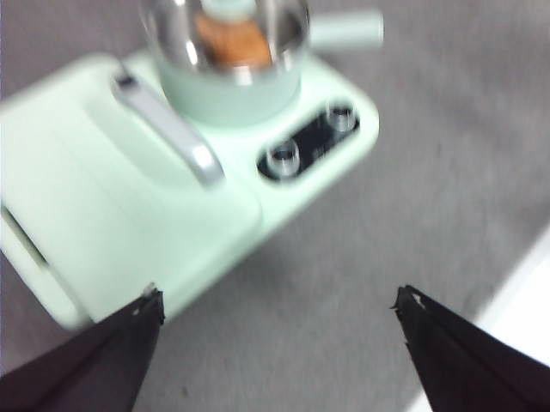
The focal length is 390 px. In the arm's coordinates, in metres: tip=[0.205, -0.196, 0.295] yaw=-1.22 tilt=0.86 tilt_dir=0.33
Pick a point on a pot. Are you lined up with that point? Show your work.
Pot: pixel (227, 90)
Spot straight below the gripper: (276, 380)
Error right in the picture ~ -0.046 m
Error up in the picture ~ 0.224 m
Picture right, in the arm's axes = (cos(yaw), sin(yaw)) = (cos(-1.22), sin(-1.22)) = (0.344, -0.939)
Picture up, in the arm's axes = (-sin(yaw), cos(yaw)) = (0.939, 0.344)
Move = error right * picture right + error up * picture up = -0.046 * (0.344, -0.939) + 0.224 * (0.939, 0.344) = (0.195, 0.120) m
Goal = tip + move = (0.205, -0.196) + (0.195, 0.120) = (0.400, -0.076) m
Distance to move = sqrt(0.195**2 + 0.120**2) = 0.229 m
Lined up (within 0.02 m)? 0.229 >= 0.02, so no
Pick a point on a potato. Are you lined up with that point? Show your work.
Potato: pixel (230, 41)
Spot straight below the gripper: (276, 380)
Error right in the picture ~ -0.045 m
Error up in the picture ~ 0.284 m
Picture right, in the arm's axes = (cos(yaw), sin(yaw)) = (cos(-1.22), sin(-1.22)) = (0.344, -0.939)
Picture up, in the arm's axes = (-sin(yaw), cos(yaw)) = (0.939, 0.344)
Move = error right * picture right + error up * picture up = -0.045 * (0.344, -0.939) + 0.284 * (0.939, 0.344) = (0.251, 0.140) m
Goal = tip + move = (0.205, -0.196) + (0.251, 0.140) = (0.456, -0.056) m
Distance to move = sqrt(0.251**2 + 0.140**2) = 0.287 m
Lined up (within 0.02 m)? 0.287 >= 0.02, so no
